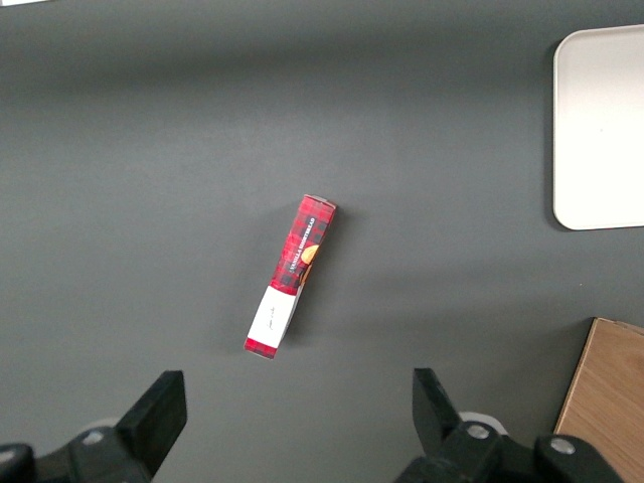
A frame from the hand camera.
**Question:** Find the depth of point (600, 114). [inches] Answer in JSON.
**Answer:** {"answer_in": 20.8}

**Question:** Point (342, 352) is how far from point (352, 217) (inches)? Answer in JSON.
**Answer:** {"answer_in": 7.9}

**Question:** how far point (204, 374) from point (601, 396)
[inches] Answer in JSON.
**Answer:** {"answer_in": 21.9}

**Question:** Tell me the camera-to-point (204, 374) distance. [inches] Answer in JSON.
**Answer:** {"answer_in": 23.2}

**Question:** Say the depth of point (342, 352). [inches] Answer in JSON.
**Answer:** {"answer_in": 22.8}

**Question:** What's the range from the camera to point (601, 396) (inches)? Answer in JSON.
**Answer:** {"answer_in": 20.4}

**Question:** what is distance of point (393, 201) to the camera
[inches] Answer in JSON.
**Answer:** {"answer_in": 21.6}

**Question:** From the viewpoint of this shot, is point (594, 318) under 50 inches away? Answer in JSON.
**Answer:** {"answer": true}

